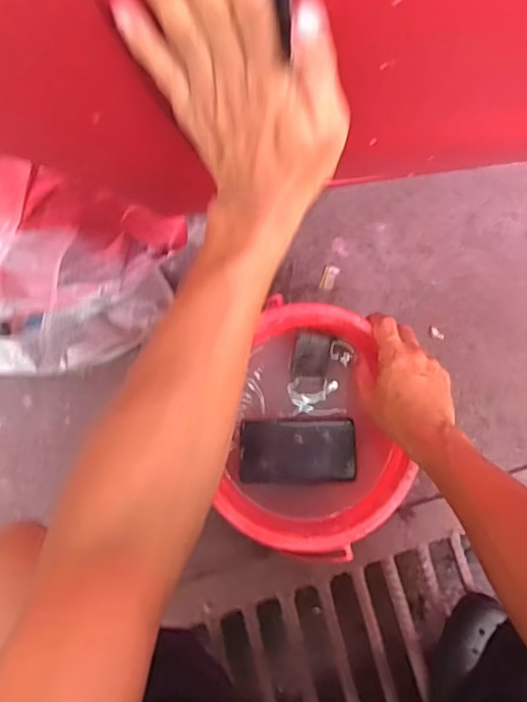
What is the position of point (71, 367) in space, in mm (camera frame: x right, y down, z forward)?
(-271, 16, 812)

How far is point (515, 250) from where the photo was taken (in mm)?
827

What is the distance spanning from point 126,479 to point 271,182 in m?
0.188

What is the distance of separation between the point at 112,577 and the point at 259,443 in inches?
13.76

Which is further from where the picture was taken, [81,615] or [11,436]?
[11,436]

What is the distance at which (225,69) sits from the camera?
28.3 centimetres

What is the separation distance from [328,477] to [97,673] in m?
0.378

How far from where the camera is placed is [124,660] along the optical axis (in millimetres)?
294

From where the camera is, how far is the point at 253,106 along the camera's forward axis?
0.959ft

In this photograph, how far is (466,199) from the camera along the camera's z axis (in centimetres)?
84.7

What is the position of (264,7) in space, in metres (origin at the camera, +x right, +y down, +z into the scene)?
(0.000, -0.176, 0.251)

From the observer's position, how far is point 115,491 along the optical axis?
0.313m

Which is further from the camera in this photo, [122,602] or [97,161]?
[97,161]

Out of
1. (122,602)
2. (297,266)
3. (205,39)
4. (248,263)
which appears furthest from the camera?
(297,266)

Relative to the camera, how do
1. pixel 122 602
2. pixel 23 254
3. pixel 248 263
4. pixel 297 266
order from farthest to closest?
pixel 297 266
pixel 23 254
pixel 248 263
pixel 122 602

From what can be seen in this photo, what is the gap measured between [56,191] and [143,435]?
0.288m

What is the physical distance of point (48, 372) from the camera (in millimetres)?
801

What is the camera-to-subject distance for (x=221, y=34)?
26.7 centimetres

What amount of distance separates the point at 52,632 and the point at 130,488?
0.069 metres

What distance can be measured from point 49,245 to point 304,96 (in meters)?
0.369

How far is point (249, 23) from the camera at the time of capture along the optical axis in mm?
258

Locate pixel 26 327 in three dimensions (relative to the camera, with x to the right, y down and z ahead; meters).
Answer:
(-0.307, -0.039, 0.739)
